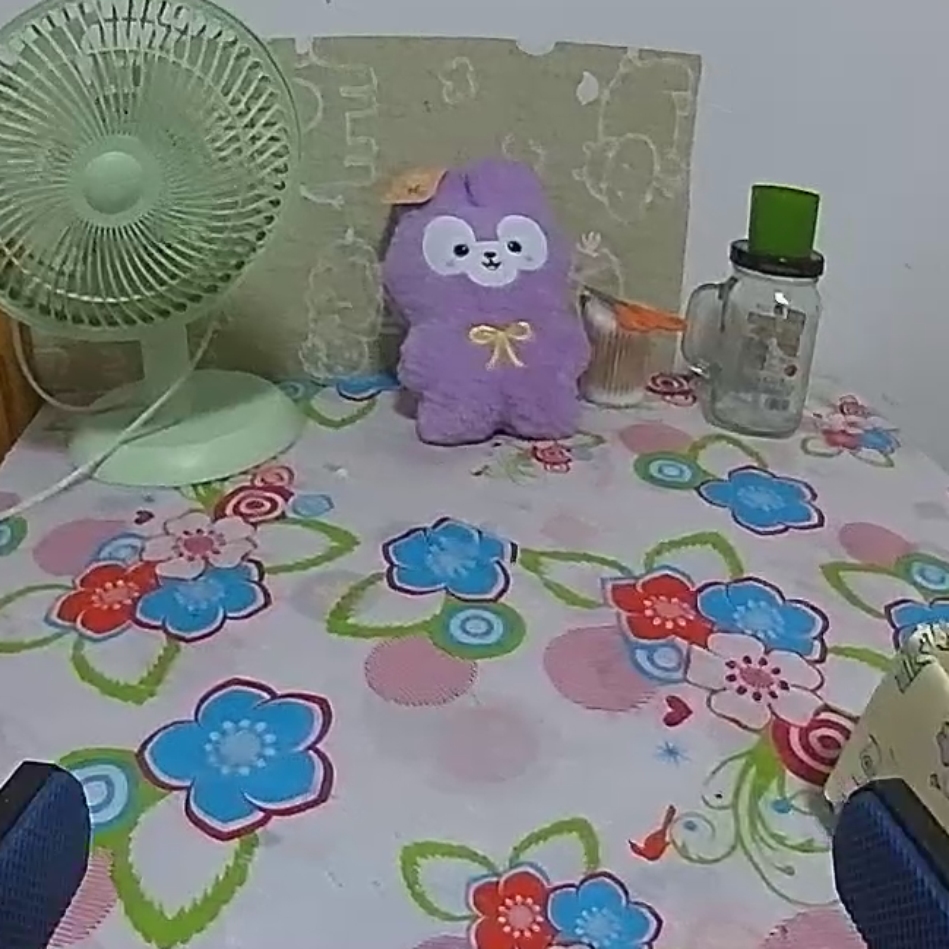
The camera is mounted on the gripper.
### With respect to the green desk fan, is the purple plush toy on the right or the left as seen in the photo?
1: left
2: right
2

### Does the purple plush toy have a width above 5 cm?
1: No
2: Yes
2

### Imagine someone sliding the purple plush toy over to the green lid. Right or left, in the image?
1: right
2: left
1

